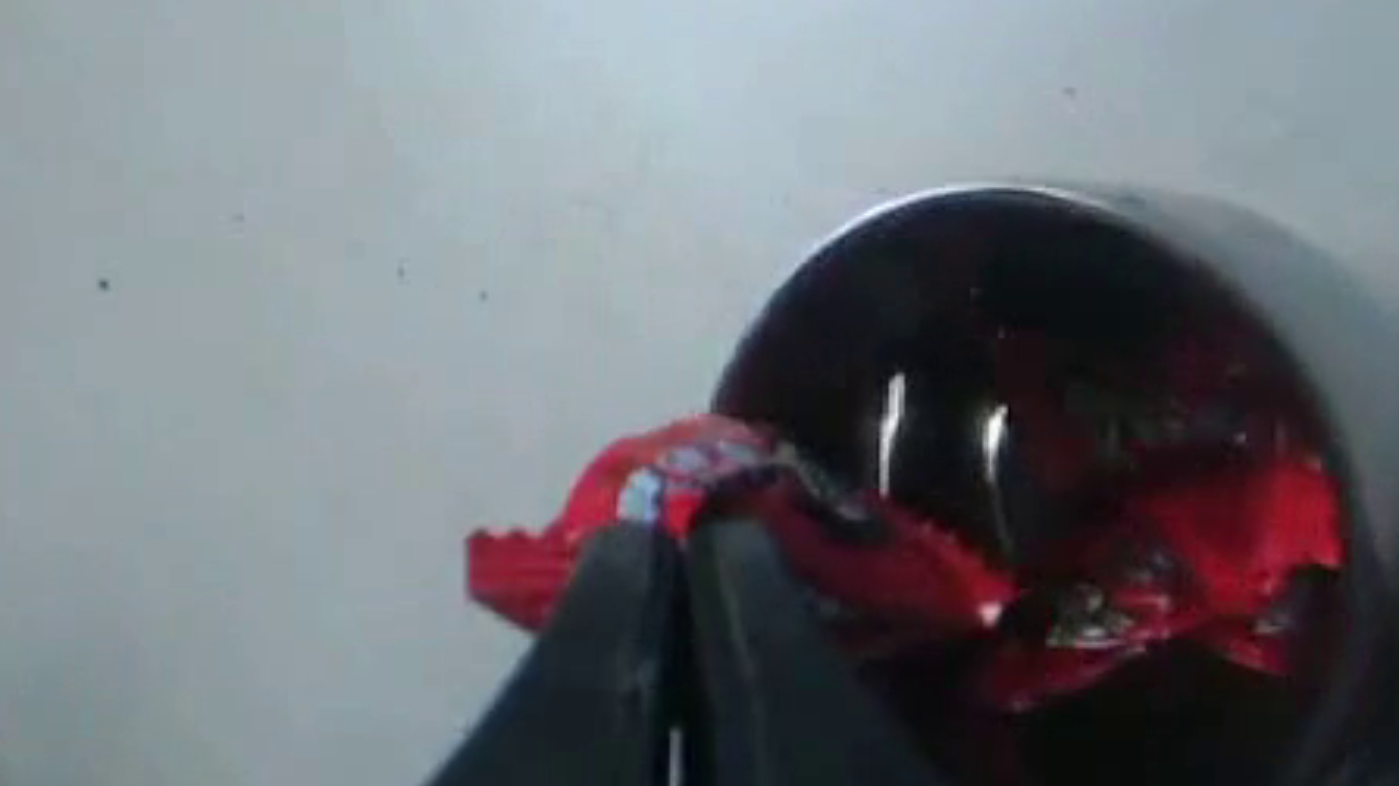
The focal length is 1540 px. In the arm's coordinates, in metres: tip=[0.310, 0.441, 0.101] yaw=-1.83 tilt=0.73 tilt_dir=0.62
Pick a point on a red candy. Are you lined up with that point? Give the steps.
Red candy: pixel (636, 505)
Spot straight below the gripper: (1055, 533)
Error right in the image ~ -0.003 m
Error up in the image ~ 0.010 m
Image right, in the arm's axes = (cos(yaw), sin(yaw)) = (cos(-1.83), sin(-1.83)) = (-0.256, -0.967)
Image up, in the arm's axes = (-sin(yaw), cos(yaw)) = (0.967, -0.256)
Move = error right * image right + error up * image up = -0.003 * (-0.256, -0.967) + 0.010 * (0.967, -0.256) = (0.010, 0.000) m
Target = tip + move = (0.310, 0.441) + (0.010, 0.000) = (0.320, 0.441) m
Length of the move = sqrt(0.010**2 + 0.000**2) = 0.010 m
Lined up (within 0.02 m)? 0.010 < 0.02, so yes
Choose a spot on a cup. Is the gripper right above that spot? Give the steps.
Cup: pixel (1369, 358)
Spot straight below the gripper: (1055, 533)
Error right in the image ~ 0.039 m
Error up in the image ~ 0.022 m
Image right, in the arm's axes = (cos(yaw), sin(yaw)) = (cos(-1.83), sin(-1.83)) = (-0.256, -0.967)
Image up, in the arm's axes = (-sin(yaw), cos(yaw)) = (0.967, -0.256)
Move = error right * image right + error up * image up = 0.039 * (-0.256, -0.967) + 0.022 * (0.967, -0.256) = (0.011, -0.043) m
Target = tip + move = (0.310, 0.441) + (0.011, -0.043) = (0.321, 0.398) m
Length of the move = sqrt(0.011**2 + (-0.043)**2) = 0.044 m
Lined up (within 0.02 m)? 0.044 >= 0.02, so no
